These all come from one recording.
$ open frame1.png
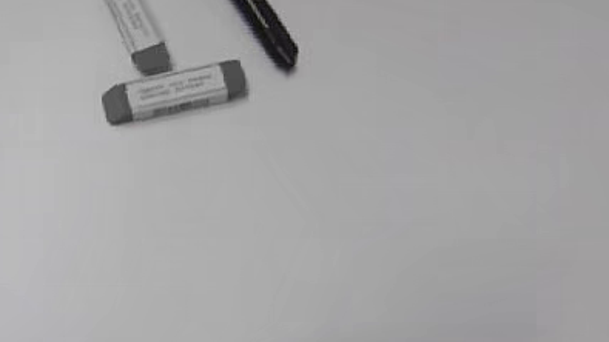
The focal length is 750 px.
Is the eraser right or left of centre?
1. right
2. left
2.
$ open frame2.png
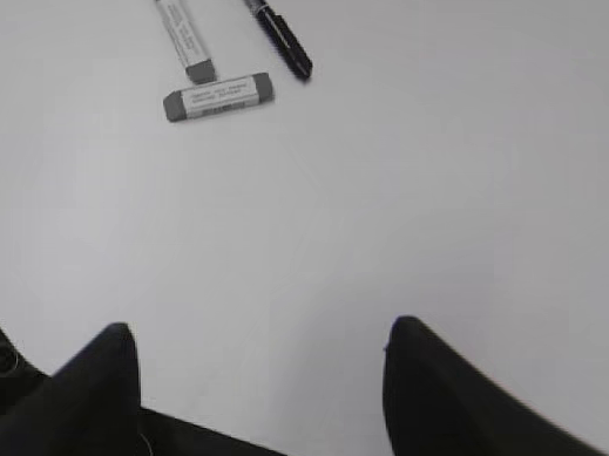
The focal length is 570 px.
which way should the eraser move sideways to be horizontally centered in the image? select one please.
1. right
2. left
1.
